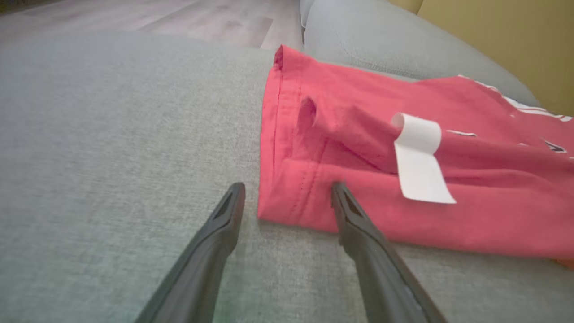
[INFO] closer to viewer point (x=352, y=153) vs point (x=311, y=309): point (x=311, y=309)
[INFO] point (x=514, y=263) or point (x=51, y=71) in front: point (x=514, y=263)
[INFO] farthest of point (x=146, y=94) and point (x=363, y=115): point (x=146, y=94)
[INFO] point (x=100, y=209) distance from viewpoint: 10 cm
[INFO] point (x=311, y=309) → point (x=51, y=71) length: 26 cm
